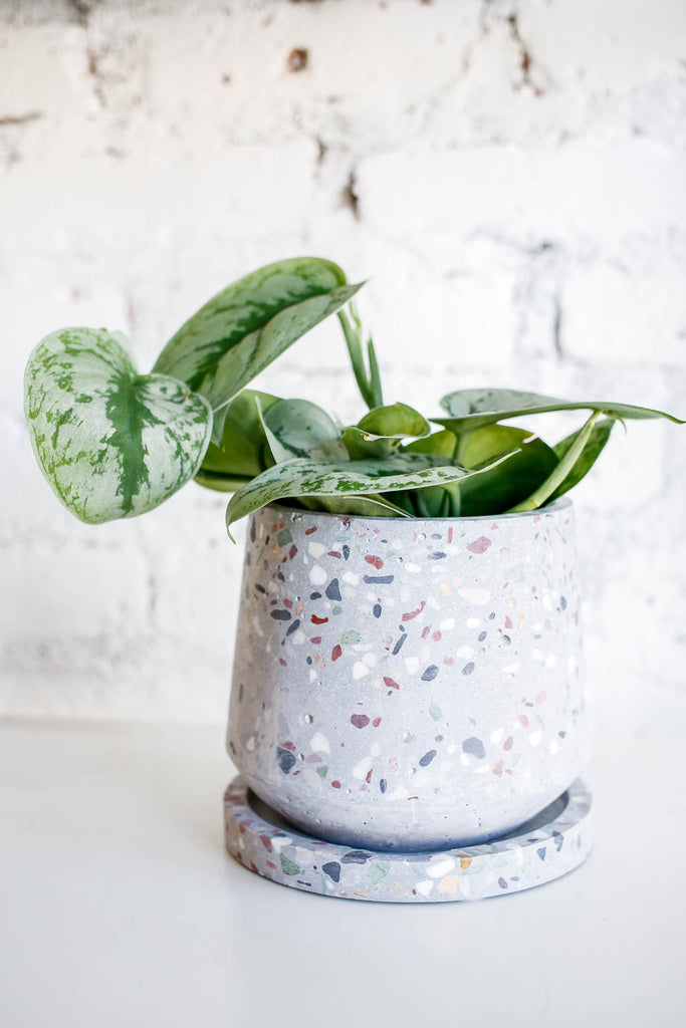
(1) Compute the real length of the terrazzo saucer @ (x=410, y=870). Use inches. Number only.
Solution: 5.2
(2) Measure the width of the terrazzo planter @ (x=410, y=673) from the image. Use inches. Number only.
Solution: 4.9
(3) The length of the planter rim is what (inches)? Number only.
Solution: 4.8
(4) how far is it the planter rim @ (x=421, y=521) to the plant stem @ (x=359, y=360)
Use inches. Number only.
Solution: 4.0
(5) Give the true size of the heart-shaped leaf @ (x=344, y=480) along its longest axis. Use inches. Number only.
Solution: 3.7
